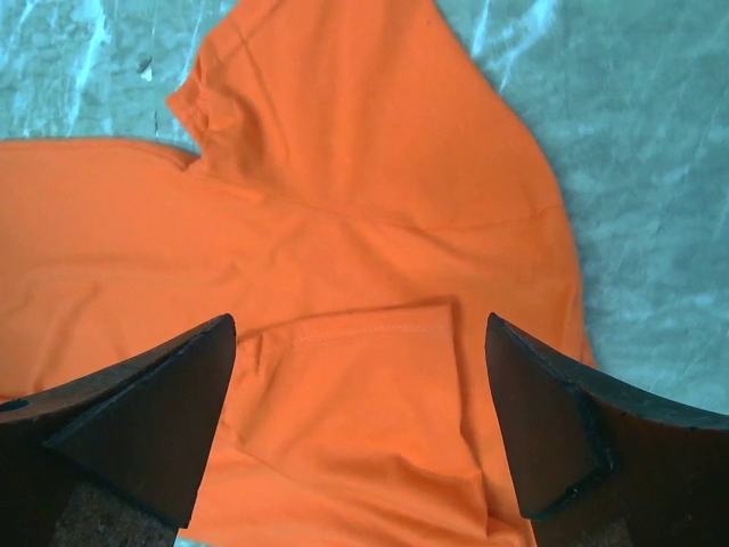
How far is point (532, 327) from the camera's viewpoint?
25.2 cm

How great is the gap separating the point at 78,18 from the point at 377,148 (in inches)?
8.41

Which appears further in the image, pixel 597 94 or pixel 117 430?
pixel 597 94

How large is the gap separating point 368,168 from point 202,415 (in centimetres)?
17.1

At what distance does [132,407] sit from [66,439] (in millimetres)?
18

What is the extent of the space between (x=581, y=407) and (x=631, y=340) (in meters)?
0.19

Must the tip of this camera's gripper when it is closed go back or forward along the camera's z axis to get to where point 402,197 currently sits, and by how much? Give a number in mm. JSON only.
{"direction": "forward", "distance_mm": 104}

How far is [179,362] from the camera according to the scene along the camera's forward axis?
10.6 cm

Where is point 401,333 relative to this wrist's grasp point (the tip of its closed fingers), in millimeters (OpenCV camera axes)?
(22, 19, 125)

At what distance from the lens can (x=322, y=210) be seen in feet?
0.88

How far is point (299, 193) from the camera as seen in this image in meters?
0.27

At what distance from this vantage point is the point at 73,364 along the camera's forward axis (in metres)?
0.35

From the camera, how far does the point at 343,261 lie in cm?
27.3

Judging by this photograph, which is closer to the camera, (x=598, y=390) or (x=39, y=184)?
(x=598, y=390)

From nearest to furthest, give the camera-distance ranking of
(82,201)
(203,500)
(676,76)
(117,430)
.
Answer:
(117,430) < (676,76) < (82,201) < (203,500)

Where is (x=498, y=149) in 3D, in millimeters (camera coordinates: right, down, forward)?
(65, -64, 234)

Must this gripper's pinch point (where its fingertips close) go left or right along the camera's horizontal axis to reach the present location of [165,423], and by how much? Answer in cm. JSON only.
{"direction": "left", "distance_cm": 4.2}

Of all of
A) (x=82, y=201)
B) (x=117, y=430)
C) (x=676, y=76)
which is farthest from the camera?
(x=82, y=201)

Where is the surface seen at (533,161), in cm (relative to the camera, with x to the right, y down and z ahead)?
(8.3, -5.7, 23.1)

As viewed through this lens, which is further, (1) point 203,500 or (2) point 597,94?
(1) point 203,500

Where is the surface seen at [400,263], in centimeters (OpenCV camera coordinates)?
(1.6, -0.5, 26.5)

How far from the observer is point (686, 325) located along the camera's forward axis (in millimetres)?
233

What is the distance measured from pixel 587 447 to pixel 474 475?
0.752 ft

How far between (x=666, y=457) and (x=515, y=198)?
196 millimetres

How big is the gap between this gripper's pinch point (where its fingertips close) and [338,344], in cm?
14.2

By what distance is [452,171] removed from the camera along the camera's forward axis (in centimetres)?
24.2

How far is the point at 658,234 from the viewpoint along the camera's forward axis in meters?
0.23
